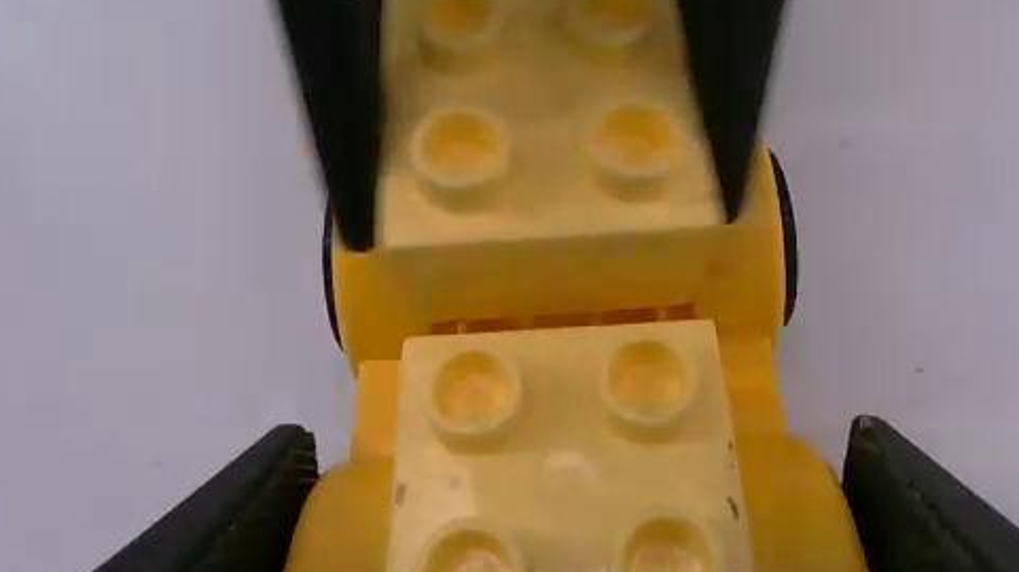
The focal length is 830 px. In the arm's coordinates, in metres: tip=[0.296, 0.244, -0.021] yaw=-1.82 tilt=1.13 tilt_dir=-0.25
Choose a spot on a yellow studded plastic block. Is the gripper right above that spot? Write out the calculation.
Yellow studded plastic block: pixel (570, 511)
Where the gripper would land: (576, 471)
Error right in the picture ≈ 0.000 m
Error up in the picture ≈ -0.010 m
Picture right, in the arm's axes = (cos(yaw), sin(yaw)) = (cos(-1.82), sin(-1.82)) = (-0.247, -0.969)
Picture up, in the arm's axes = (-sin(yaw), cos(yaw)) = (0.969, -0.247)
Move = error right × picture right + error up × picture up = 0.000 × (-0.247, -0.969) + (-0.010) × (0.969, -0.247) = (-0.010, 0.002) m
New position = tip + move = (0.296, 0.244) + (-0.010, 0.002) = (0.286, 0.246) m
Length of the move = √((-0.010)² + 0.002²) = 0.010 m
Lined up (within 0.02 m)? 0.010 < 0.02, so yes
